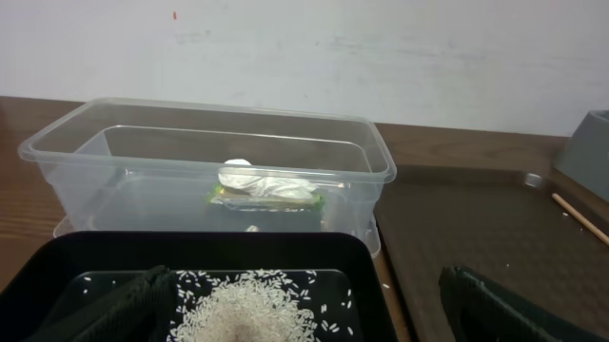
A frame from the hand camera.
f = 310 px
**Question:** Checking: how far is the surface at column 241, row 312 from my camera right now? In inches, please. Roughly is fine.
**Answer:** 10

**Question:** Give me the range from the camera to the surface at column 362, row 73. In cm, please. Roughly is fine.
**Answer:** 56

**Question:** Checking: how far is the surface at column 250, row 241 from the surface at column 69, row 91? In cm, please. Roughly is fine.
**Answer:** 52

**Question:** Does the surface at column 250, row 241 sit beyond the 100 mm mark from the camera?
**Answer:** yes

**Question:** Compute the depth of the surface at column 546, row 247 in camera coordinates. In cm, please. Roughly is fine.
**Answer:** 35

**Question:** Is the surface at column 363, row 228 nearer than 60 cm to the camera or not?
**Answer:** yes

